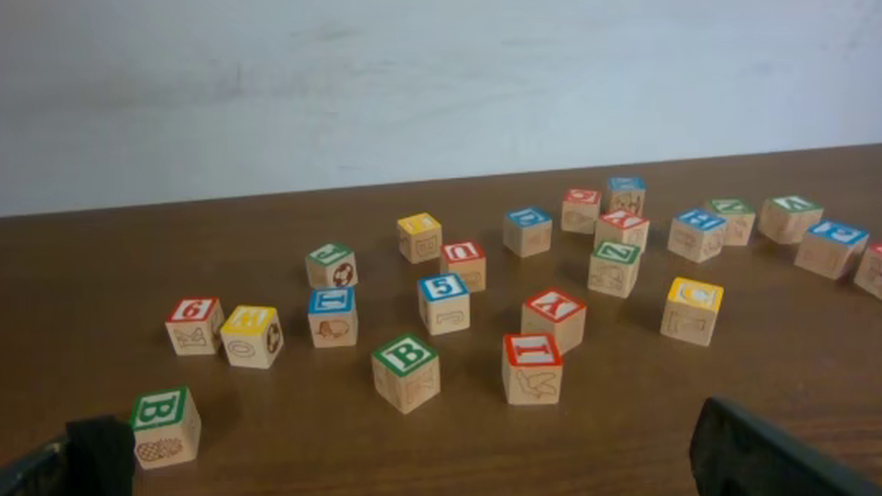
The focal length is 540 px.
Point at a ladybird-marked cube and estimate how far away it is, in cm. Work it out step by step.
Pixel: (167, 422)
Endpoints: (158, 393), (172, 463)
Apparent size = √((172 − 158)² + (463 − 393)²) = 71 px
Real size ≈ 4.0 cm
Distance = focal length × real size / apparent size = 540 × 4.0 / 71 = 30.4 cm
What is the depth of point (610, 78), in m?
0.577
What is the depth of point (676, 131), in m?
0.610
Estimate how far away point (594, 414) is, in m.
0.310
